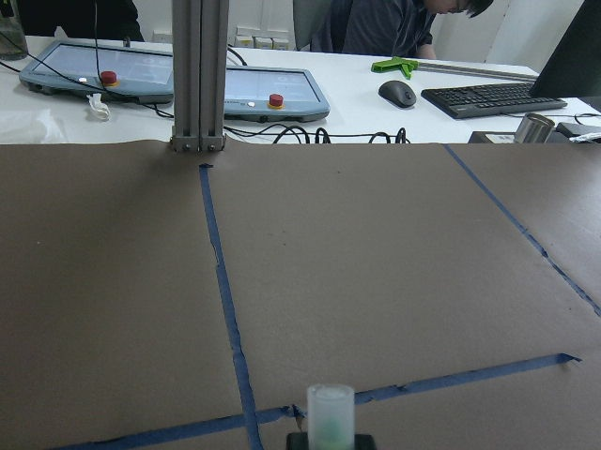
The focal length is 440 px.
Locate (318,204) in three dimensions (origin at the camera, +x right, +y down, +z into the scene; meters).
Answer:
(0.022, -0.029, 0.548)

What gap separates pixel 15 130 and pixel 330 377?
677 mm

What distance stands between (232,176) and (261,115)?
35.7 cm

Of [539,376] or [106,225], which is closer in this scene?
[539,376]

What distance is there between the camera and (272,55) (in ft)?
3.970

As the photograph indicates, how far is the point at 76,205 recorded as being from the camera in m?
0.476

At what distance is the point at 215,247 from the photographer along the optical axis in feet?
1.516

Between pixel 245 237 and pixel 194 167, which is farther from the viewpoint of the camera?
pixel 194 167

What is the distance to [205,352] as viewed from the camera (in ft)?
1.201

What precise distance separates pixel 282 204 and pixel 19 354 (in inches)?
12.06

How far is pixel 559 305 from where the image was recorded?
480mm

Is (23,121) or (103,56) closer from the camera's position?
(23,121)

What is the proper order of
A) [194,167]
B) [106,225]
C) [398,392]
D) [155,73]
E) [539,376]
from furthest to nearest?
[155,73] > [194,167] > [106,225] > [539,376] > [398,392]

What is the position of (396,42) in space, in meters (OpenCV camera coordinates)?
(0.321, -0.621, 1.463)

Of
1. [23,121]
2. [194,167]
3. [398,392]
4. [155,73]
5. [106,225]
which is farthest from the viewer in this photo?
[155,73]

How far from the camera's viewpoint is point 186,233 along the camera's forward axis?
47.1 centimetres

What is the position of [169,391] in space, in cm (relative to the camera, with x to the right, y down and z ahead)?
(-10.1, 12.6, 33.5)

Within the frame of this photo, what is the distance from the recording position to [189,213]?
1.629ft

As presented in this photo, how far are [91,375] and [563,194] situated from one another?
67.2 cm

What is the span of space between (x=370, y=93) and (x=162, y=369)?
939 millimetres

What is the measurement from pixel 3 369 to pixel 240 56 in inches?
38.09

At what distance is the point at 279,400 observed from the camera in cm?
34.3

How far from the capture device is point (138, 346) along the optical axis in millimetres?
360
